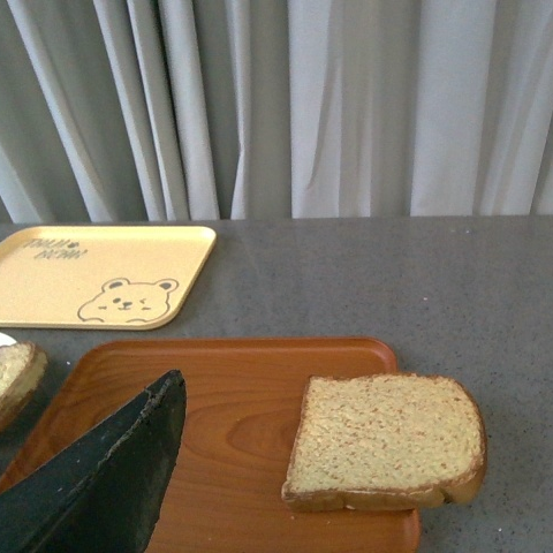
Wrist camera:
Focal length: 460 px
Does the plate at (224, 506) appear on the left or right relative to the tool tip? Left
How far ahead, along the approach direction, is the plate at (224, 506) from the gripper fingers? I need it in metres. About 0.127 metres
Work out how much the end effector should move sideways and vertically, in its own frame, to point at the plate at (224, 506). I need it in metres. Left 0.090 metres, down 0.235 metres
